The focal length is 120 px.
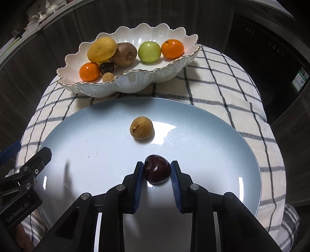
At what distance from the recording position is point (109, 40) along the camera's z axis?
0.148 metres

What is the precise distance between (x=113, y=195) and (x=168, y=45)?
0.253m

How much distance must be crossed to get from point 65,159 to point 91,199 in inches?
4.46

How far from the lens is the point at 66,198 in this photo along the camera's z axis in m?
0.109

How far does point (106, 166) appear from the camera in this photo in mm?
134

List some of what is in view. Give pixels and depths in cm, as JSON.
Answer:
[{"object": "kiwi", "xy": [126, 54], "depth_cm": 18.5}, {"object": "mango", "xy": [102, 49], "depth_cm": 15.3}, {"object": "blue plate", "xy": [203, 139], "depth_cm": 14.1}, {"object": "small brown fruit", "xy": [141, 128], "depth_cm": 12.9}, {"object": "white wavy bowl", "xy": [135, 85], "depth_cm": 13.7}, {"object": "green fruit", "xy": [149, 52], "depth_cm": 19.3}]

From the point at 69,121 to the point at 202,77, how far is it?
0.250 m

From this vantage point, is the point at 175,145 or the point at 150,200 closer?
the point at 150,200

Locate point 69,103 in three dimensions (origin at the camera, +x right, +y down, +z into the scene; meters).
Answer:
(-0.180, -0.062, 0.194)

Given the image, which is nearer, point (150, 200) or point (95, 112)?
point (150, 200)

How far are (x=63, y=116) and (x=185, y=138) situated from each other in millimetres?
224

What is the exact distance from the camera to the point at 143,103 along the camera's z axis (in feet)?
0.512

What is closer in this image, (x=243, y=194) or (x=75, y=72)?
(x=243, y=194)

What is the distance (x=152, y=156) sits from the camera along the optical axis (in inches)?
4.62

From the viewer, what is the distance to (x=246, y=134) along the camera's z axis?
148 mm

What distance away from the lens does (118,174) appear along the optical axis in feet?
0.423

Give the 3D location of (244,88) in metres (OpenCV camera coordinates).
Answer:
(0.191, -0.097, 0.195)

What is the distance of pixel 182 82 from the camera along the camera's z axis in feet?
0.657
